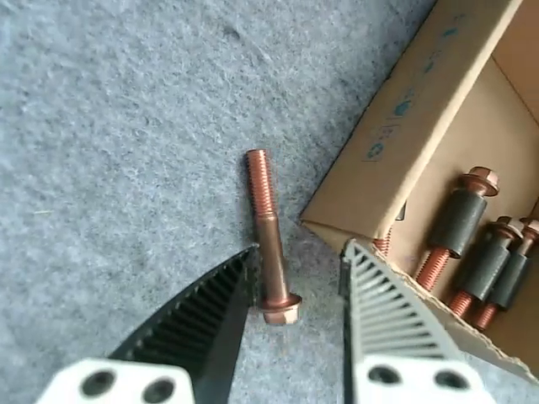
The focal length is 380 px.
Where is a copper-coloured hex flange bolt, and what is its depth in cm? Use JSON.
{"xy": [281, 303], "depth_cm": 16.4}
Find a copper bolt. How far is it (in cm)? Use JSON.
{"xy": [463, 300], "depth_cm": 21.9}
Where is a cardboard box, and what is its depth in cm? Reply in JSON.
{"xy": [456, 108], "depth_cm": 14.6}
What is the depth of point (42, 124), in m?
0.129
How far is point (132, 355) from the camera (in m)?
0.082
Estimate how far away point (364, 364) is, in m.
0.077
